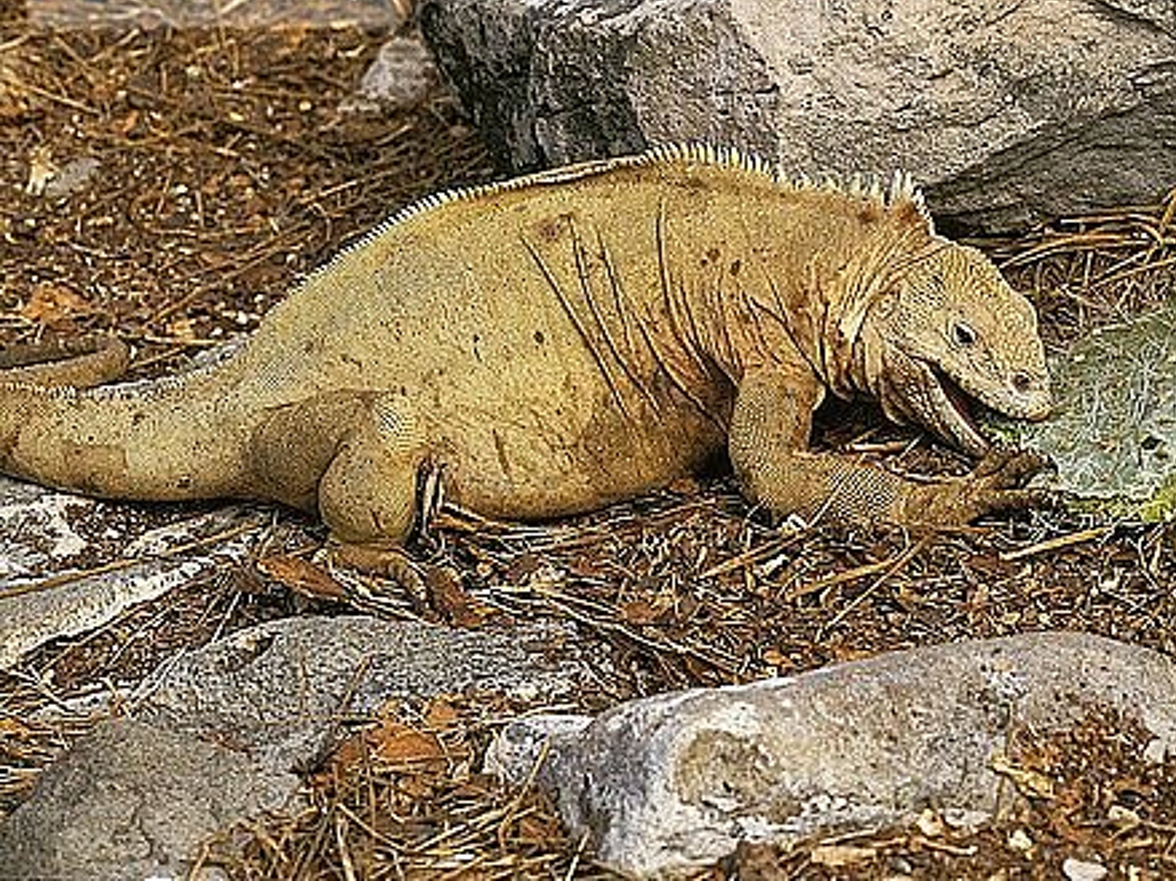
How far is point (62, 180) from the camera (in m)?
6.941
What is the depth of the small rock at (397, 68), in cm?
733.2
